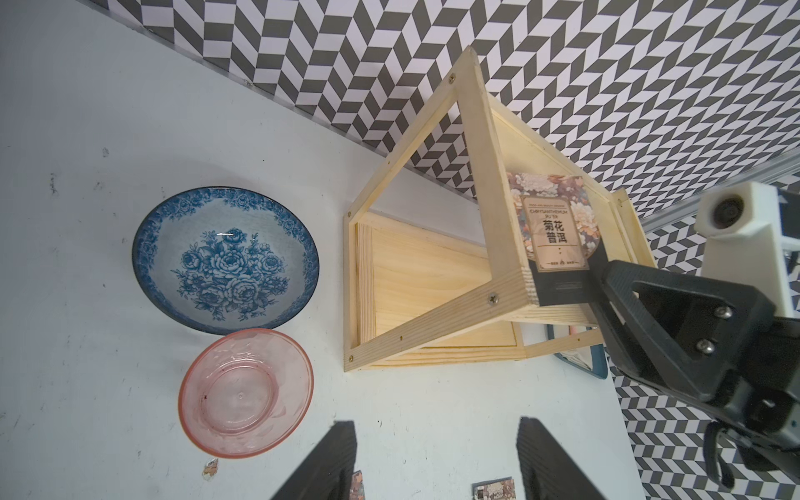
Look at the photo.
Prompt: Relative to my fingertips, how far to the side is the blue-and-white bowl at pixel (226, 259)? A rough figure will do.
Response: Left 0.18 meters.

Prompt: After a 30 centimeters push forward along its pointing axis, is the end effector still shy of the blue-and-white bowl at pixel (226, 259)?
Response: No.

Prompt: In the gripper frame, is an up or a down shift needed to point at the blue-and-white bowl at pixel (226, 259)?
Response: Down.

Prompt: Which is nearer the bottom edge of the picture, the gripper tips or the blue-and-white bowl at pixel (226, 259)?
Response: The gripper tips.

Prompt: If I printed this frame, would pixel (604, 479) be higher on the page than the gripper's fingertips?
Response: No.

